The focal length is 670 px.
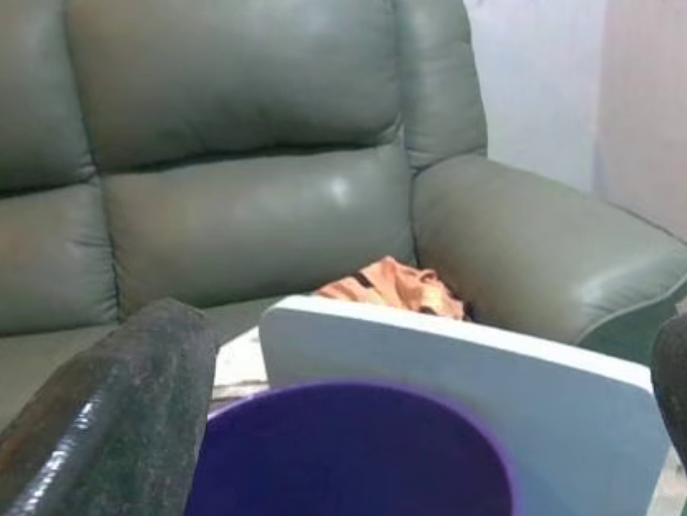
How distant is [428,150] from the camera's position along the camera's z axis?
124.0 cm

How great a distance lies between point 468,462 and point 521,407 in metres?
0.060

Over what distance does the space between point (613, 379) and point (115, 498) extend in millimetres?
464

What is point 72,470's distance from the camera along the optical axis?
6.1 cm

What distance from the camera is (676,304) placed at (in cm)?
78.8

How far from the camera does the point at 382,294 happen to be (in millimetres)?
1025

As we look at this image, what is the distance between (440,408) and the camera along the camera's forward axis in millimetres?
534

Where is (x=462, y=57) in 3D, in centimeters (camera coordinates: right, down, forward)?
(22.5, -37.9, 128.1)

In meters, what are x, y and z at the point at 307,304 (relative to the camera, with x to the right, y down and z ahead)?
(-0.033, 0.043, 0.630)

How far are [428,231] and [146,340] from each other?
1079 mm

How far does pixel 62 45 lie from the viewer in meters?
1.180

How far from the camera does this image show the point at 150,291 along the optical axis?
115.1 cm

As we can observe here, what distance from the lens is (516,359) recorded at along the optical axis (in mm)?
511

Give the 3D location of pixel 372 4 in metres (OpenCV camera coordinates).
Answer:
(0.053, -0.446, 1.209)

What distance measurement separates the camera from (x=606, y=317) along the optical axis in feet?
2.512

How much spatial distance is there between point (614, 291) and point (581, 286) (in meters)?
0.039

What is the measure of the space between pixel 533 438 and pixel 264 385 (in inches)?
18.04

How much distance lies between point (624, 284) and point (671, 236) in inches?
4.31
